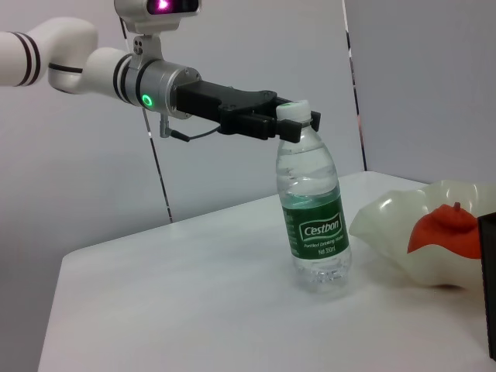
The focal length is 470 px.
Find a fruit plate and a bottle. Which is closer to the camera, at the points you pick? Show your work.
Fruit plate: at (383, 224), depth ≈ 55.8 cm
Bottle: at (307, 174), depth ≈ 46.8 cm
Comparison: 46.8 < 55.8
Closer: bottle
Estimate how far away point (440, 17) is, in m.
0.67
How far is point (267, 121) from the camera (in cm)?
43.4
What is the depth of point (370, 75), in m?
0.86
